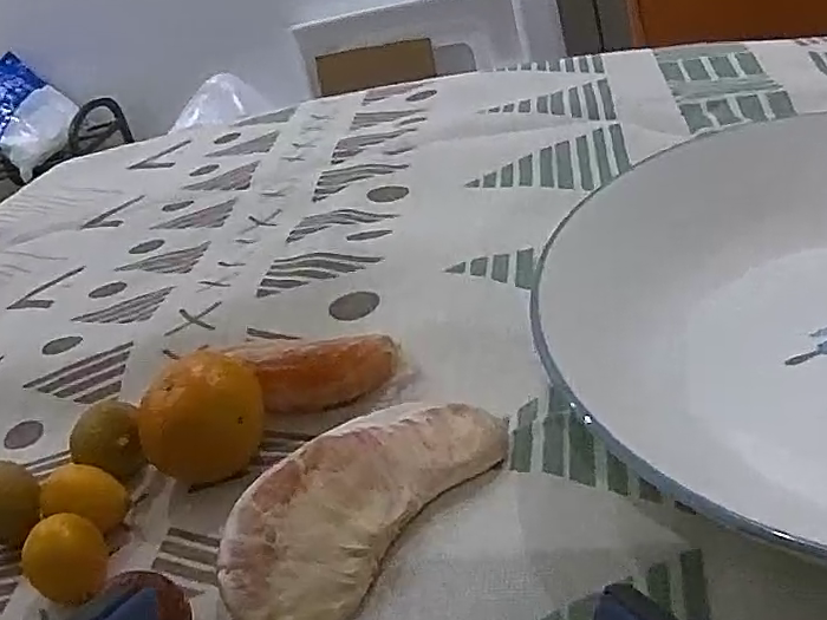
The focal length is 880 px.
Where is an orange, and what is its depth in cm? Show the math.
Position in the image: (200, 416)
Edges: (201, 351), (201, 483)
Apparent size = 483 − 351 = 132 px
True size ≈ 3.9 cm
Distance = focal length × true size / apparent size = 880 × 3.9 / 132 = 26.0 cm
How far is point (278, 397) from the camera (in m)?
0.274
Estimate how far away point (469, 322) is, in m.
0.290
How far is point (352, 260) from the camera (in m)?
0.341
